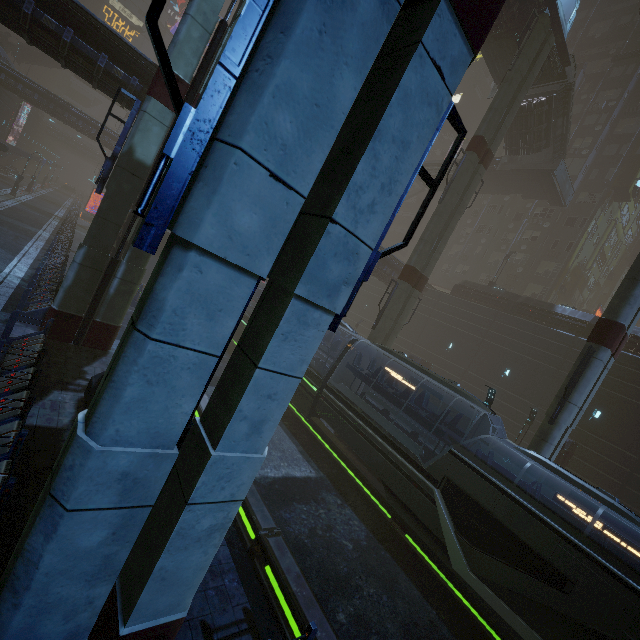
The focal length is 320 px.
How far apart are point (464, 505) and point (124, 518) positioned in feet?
33.8

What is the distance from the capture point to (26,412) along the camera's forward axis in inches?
247

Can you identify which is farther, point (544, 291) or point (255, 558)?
point (544, 291)

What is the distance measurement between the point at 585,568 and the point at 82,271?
17074mm

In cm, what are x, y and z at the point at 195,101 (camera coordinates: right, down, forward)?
(-439, -770, 1127)

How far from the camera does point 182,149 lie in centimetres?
273

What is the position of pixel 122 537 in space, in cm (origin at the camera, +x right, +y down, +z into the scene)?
(-206, 227, 335)

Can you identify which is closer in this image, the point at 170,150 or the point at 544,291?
the point at 170,150

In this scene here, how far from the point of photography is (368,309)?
3978 cm

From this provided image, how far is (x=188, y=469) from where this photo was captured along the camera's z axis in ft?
12.7

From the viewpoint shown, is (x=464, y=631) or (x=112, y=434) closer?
(x=112, y=434)

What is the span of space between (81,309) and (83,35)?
42.1 ft

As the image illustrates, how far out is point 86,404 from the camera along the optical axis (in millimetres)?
8648

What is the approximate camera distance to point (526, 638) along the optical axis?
8.41m

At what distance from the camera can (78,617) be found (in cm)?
338

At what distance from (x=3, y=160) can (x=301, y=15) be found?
72.8 m

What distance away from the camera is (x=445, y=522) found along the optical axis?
10.2 m

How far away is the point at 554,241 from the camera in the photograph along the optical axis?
37.8 m

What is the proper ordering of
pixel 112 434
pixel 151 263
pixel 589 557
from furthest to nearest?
pixel 151 263
pixel 589 557
pixel 112 434

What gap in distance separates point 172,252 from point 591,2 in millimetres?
70579

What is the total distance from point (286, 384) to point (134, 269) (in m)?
10.8

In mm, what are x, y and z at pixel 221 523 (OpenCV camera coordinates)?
(-1253, 2588, 4070)

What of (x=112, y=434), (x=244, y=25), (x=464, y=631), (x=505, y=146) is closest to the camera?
(x=244, y=25)
